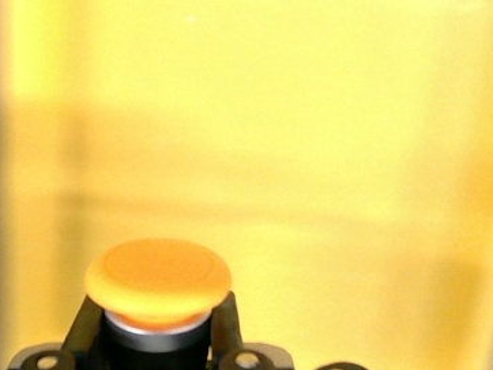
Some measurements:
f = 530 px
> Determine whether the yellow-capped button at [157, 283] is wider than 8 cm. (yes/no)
no
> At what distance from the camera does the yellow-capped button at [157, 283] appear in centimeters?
13.5
